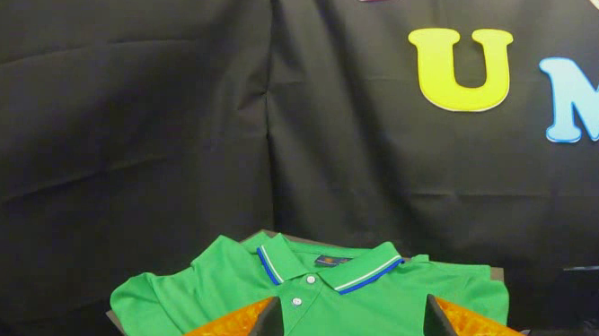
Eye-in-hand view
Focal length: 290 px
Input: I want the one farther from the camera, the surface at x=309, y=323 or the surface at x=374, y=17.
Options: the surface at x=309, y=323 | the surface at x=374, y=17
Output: the surface at x=374, y=17
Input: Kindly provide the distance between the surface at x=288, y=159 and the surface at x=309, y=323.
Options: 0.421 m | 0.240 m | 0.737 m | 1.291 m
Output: 0.737 m
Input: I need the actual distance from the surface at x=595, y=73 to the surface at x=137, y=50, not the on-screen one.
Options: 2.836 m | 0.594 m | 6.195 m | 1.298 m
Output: 1.298 m
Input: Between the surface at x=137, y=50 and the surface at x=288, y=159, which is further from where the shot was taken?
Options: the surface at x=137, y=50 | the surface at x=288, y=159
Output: the surface at x=288, y=159
